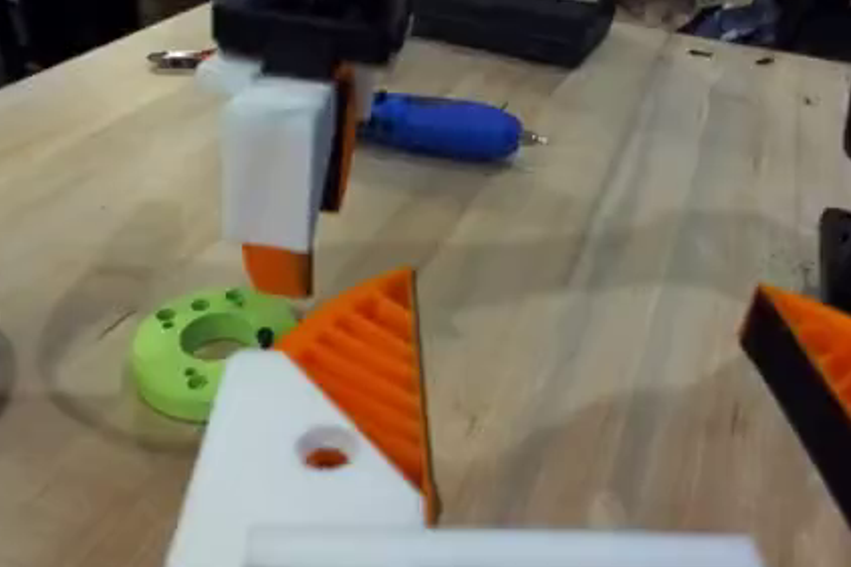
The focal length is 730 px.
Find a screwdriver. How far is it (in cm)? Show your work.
Pixel: (450, 128)
Opposite edges: (440, 156), (448, 98)
Span in the image = sqrt((448 - 440)^2 + (156 - 98)^2) = 59 px
True span ≈ 4.7 cm
Distance from the camera = focal length * true span / span in the image = 730 * 4.7 / 59 = 58.2 cm
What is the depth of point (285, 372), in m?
0.149
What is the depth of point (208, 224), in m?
0.512
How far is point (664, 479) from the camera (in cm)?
35.6
